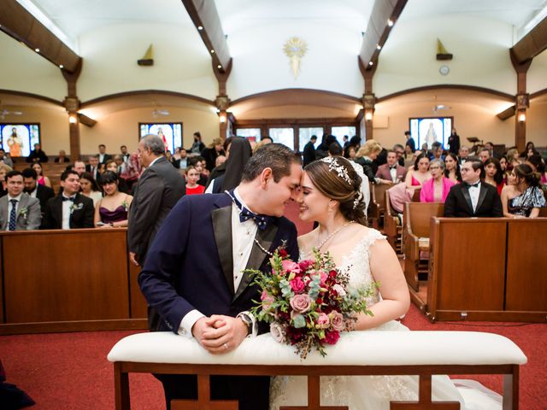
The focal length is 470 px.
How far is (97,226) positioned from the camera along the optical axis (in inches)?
205

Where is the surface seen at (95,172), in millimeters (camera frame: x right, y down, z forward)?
(-4768, -880, 12508)

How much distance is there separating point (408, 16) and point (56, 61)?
11178mm

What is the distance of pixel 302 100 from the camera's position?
1741 centimetres

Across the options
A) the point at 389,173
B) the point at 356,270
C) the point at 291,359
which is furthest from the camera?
the point at 389,173

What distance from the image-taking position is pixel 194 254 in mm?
1669

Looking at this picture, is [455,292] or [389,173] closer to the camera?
[455,292]

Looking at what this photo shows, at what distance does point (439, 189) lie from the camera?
6305mm

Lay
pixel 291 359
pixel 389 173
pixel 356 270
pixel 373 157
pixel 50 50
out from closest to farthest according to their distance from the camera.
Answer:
pixel 291 359 → pixel 356 270 → pixel 373 157 → pixel 389 173 → pixel 50 50

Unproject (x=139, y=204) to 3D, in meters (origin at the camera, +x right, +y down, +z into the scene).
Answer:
(-1.01, 0.00, 3.55)

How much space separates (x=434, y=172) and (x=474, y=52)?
37.2 feet

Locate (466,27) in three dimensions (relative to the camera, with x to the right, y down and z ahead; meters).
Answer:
(6.38, -5.87, 15.48)

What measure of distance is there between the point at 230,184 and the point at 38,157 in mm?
15602

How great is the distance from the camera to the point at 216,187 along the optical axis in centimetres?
342

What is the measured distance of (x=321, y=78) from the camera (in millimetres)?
15656

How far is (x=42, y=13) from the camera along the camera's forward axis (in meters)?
13.3

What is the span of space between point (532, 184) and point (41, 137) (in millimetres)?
17144

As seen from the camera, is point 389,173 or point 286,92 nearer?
point 389,173

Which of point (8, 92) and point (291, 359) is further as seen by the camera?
point (8, 92)

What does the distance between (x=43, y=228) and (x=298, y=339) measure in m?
4.72

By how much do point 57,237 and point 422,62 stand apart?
14229mm

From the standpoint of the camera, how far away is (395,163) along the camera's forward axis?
9070 mm

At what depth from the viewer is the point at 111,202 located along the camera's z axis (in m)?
5.38
